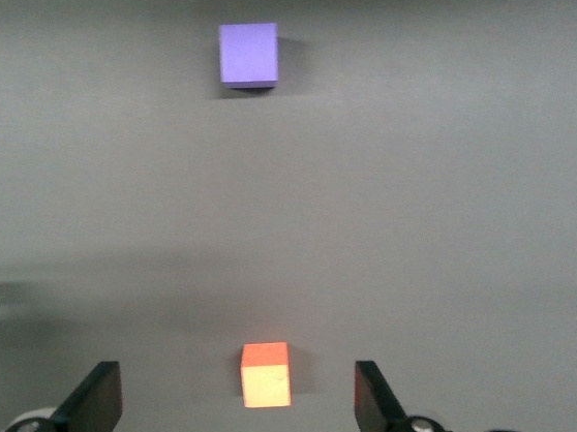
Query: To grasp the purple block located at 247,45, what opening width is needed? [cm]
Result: 6.3 centimeters
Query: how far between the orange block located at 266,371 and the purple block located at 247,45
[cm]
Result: 40.5 centimeters
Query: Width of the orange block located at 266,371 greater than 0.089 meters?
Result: No
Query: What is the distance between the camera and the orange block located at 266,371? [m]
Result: 0.535 meters
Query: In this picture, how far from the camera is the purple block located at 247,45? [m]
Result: 0.443 meters
